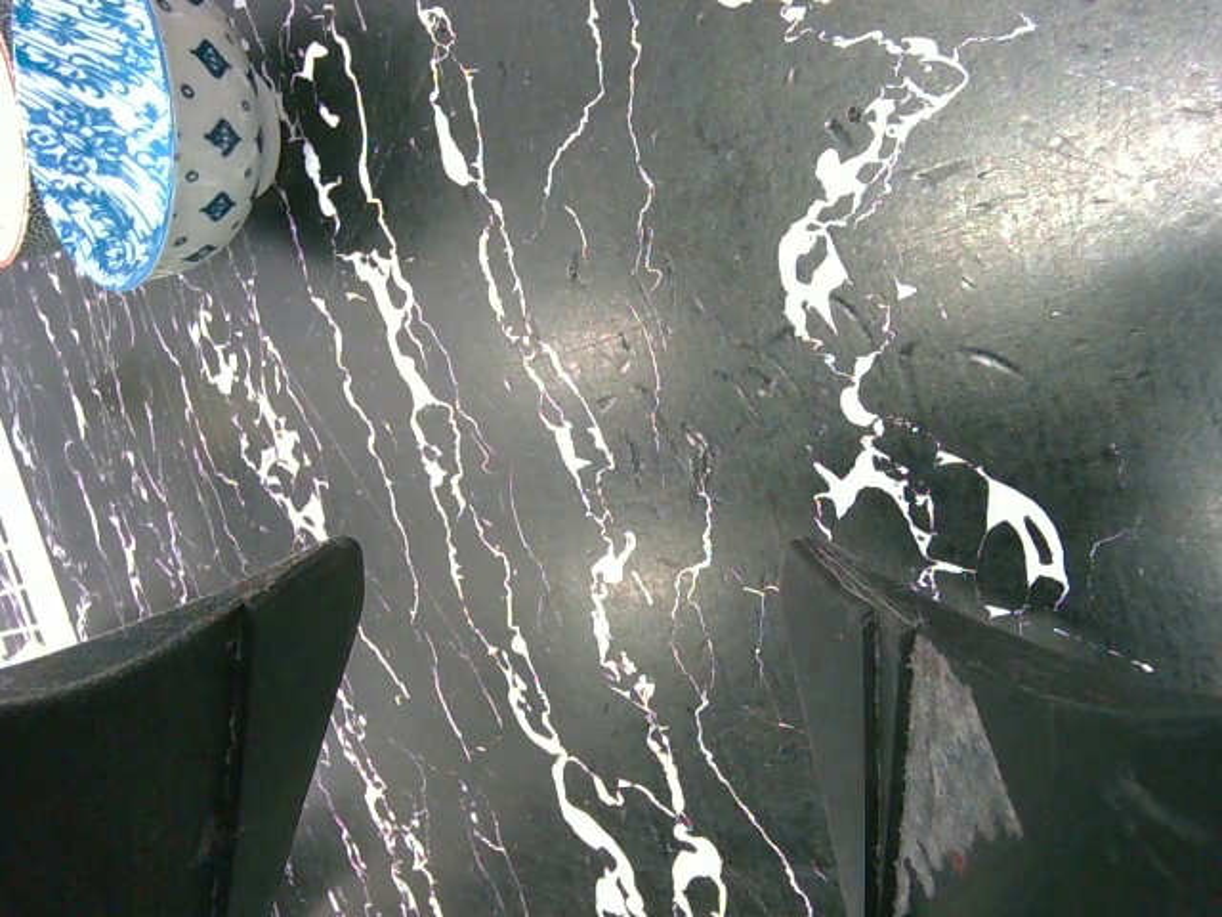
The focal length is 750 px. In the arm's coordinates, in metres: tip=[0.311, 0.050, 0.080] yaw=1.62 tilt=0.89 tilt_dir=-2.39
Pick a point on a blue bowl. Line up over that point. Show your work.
Blue bowl: at (115, 136)
Spot straight below the gripper: (732, 482)
Offset right in the image ≈ -0.262 m
Offset up in the image ≈ 0.107 m
Image right, in the arm's axes = (cos(yaw), sin(yaw)) = (cos(1.62), sin(1.62)) = (-0.049, 0.999)
Image up, in the arm's axes = (-sin(yaw), cos(yaw)) = (-0.999, -0.049)
Move = offset right × image right + offset up × image up = -0.262 × (-0.049, 0.999) + 0.107 × (-0.999, -0.049) = (-0.094, -0.267) m
Goal = tip + move = (0.311, 0.050) + (-0.094, -0.267) = (0.217, -0.217) m
Distance to move = √((-0.094)² + (-0.267)²) = 0.283 m
Lined up already (within 0.02 m)? 0.283 ≥ 0.02, so no
